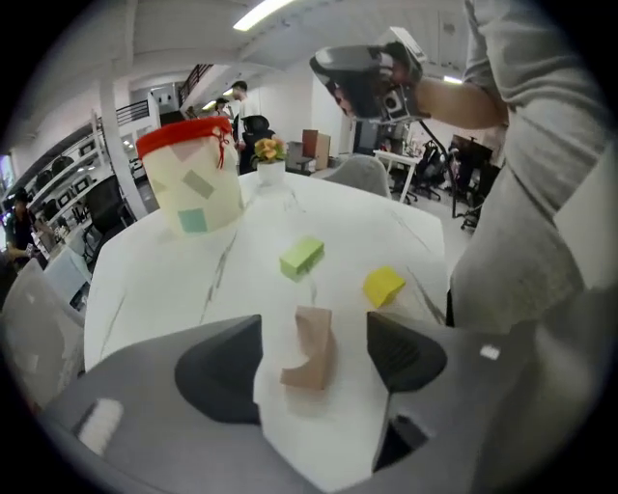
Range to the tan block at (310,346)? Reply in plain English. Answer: The tan block at (310,346) has a depth from the camera of 11.3 cm.
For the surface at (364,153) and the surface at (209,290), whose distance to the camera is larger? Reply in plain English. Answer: Comparing how far the surface at (364,153) and the surface at (209,290) are from the camera, the farther is the surface at (364,153).
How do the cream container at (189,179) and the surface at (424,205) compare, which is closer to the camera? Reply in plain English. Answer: Of the cream container at (189,179) and the surface at (424,205), the shallower in depth is the cream container at (189,179).
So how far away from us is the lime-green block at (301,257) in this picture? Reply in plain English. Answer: Judging by eye, the lime-green block at (301,257) is 18.3 cm from the camera.
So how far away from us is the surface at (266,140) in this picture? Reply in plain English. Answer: The picture puts the surface at (266,140) at a depth of 36.4 cm.
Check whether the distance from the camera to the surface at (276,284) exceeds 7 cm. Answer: yes
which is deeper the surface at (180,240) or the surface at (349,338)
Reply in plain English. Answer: Of the surface at (180,240) and the surface at (349,338), the one farther from the camera is the surface at (180,240).
